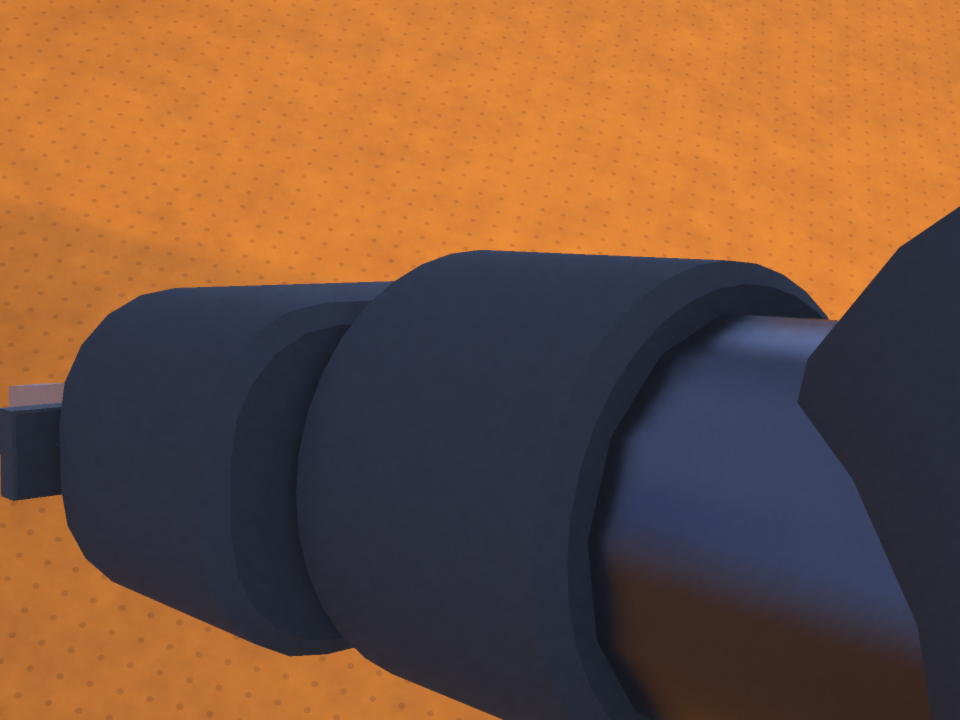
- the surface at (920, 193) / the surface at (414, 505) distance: 193.6 centimeters
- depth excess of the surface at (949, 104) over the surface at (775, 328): 199.4 centimeters
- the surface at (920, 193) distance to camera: 199.8 centimeters
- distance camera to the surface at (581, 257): 20.4 centimeters
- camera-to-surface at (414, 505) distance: 18.6 centimeters
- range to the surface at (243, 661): 130.6 centimeters
